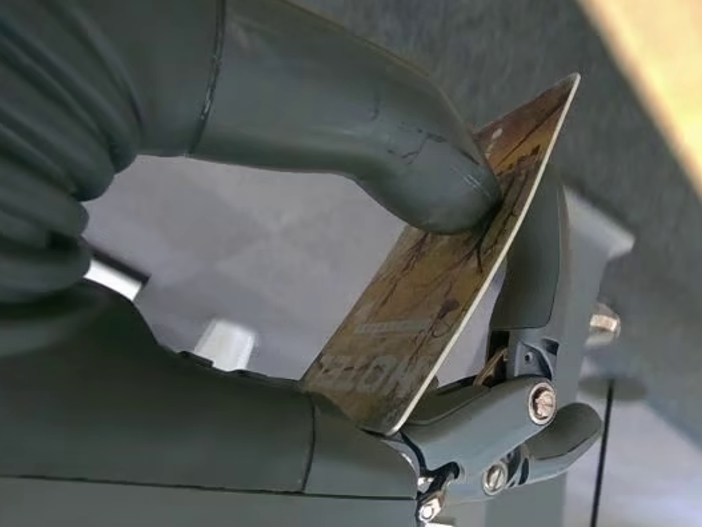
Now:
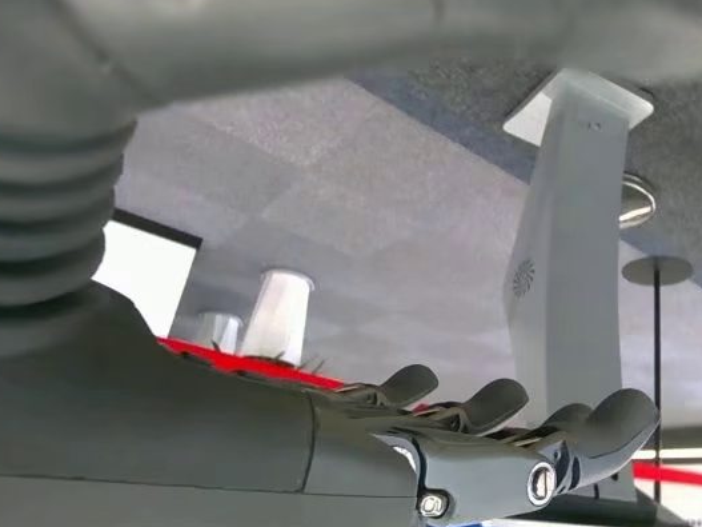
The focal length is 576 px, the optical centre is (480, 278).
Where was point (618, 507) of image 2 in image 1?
out of view
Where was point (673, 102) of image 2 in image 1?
[655, 241]
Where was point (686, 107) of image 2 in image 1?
[666, 248]
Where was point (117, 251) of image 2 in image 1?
hidden
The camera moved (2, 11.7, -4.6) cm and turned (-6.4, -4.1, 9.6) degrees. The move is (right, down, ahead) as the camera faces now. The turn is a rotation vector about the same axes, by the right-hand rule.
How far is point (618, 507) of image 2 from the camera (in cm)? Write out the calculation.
In image 1: out of view, so can't triangulate
Depth ≈ 107.2 cm
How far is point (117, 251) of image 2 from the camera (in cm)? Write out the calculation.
In image 1: hidden, so can't triangulate
Depth ≈ 242.1 cm
